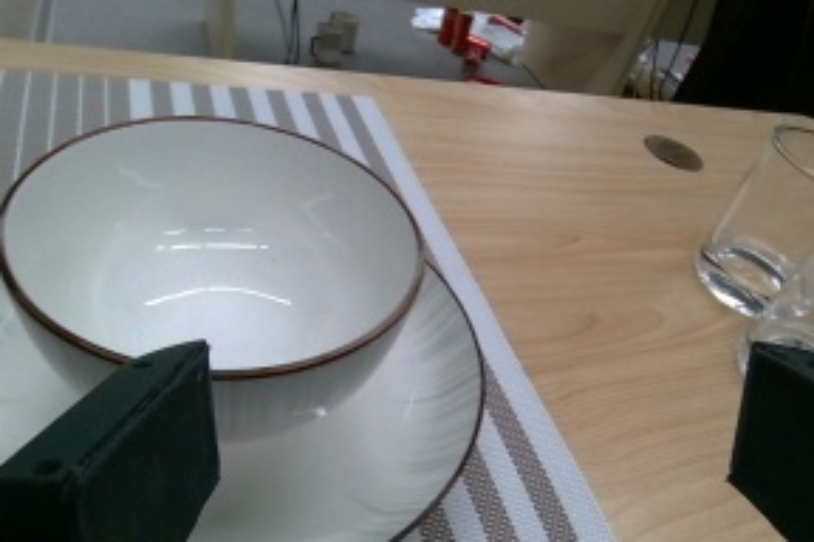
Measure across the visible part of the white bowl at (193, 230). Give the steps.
Physical span ≈ 11.2 cm
Edge pixels: (13, 187), (395, 336)
Apparent span = √((395 - 13)² + (336 - 187)²) = 410 px
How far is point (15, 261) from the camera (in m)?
0.156
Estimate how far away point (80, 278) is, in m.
0.171
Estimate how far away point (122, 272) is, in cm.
18.2
